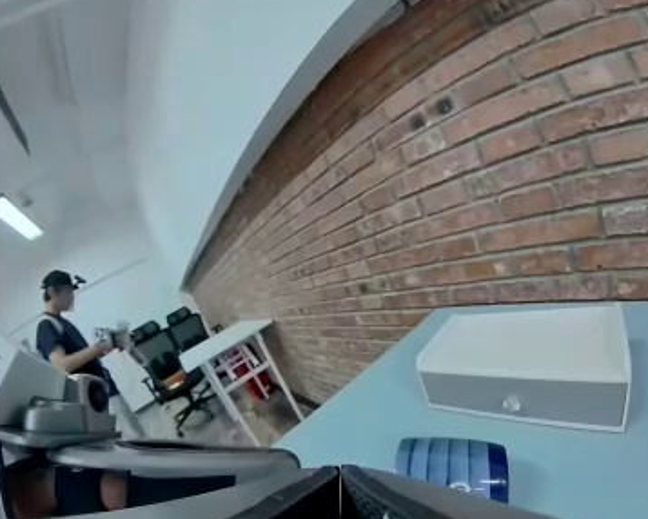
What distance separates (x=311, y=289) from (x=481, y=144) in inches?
33.27

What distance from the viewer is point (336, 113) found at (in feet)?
2.42

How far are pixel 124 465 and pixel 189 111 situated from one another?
4.613 feet

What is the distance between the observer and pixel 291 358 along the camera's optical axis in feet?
5.49

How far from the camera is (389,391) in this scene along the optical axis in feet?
1.35

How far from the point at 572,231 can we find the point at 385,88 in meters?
0.49

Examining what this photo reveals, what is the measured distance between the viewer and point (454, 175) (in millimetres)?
550

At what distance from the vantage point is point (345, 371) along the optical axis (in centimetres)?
118.6

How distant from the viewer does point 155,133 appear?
1.73m

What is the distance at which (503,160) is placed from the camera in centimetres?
46.4

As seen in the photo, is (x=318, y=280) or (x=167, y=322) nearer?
(x=318, y=280)

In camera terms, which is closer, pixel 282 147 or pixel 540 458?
pixel 540 458

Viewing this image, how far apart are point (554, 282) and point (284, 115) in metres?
0.80

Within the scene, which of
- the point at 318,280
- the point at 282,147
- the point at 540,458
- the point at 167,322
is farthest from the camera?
the point at 167,322

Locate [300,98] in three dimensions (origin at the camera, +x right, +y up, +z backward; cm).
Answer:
(-6.5, 43.9, -73.5)

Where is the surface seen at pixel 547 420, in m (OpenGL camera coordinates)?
(0.238, -0.155, -0.204)

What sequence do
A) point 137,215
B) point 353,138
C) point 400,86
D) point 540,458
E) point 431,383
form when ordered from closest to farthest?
point 540,458
point 431,383
point 400,86
point 353,138
point 137,215

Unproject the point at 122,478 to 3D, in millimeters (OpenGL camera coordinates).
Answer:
(-72, -69, -63)

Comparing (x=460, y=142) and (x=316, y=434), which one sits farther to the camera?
(x=460, y=142)

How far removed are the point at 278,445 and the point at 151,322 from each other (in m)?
3.14

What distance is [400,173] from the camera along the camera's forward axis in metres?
0.65

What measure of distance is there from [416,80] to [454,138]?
14.9 centimetres

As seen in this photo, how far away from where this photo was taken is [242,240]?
61.07 inches
